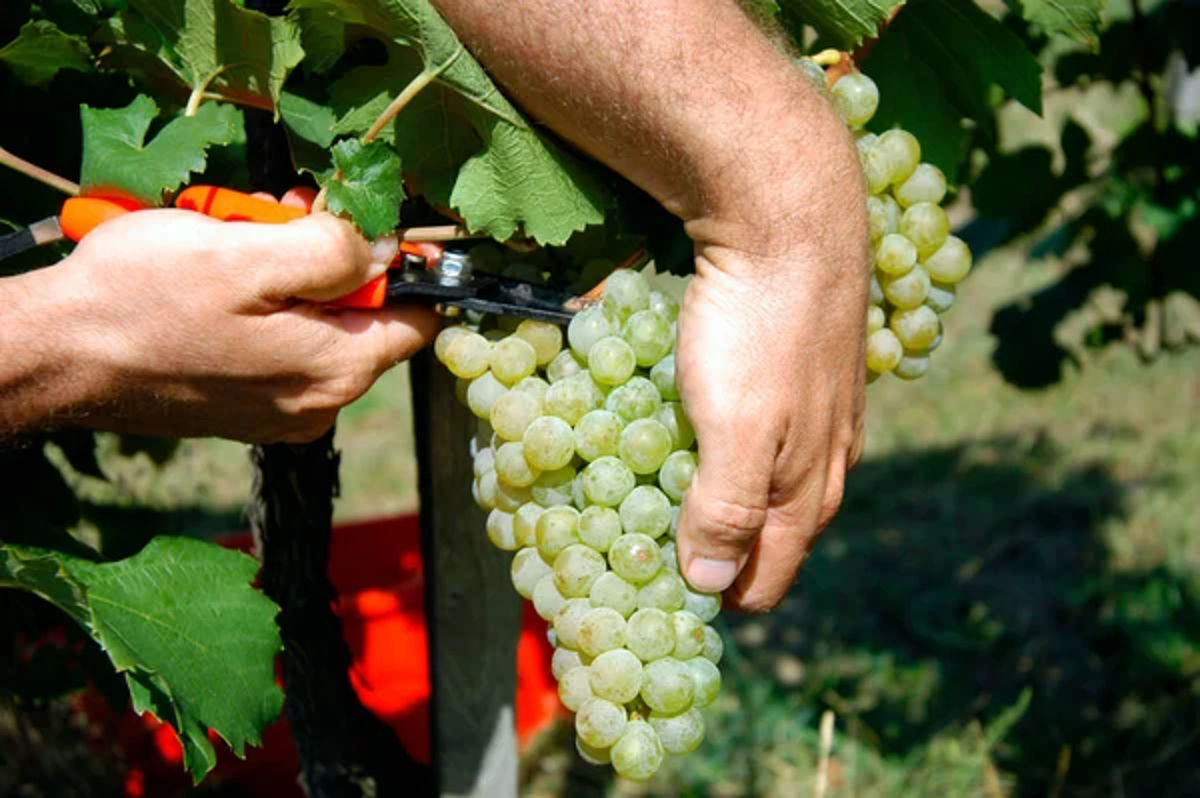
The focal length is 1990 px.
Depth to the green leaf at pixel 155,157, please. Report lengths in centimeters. 67.0
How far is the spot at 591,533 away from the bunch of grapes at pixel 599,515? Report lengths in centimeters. 0.7
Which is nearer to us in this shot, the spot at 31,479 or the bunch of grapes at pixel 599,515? bunch of grapes at pixel 599,515
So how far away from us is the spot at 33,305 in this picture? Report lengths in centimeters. 63.8
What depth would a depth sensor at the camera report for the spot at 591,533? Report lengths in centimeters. 65.3
